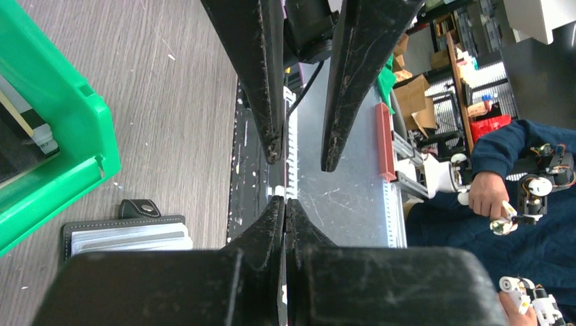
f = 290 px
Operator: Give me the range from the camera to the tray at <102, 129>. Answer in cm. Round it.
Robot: 20 centimetres.
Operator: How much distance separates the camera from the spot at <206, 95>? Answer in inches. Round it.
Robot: 14 inches.
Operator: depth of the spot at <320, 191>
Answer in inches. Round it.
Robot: 20 inches.
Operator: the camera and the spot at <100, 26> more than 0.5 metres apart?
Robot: No.
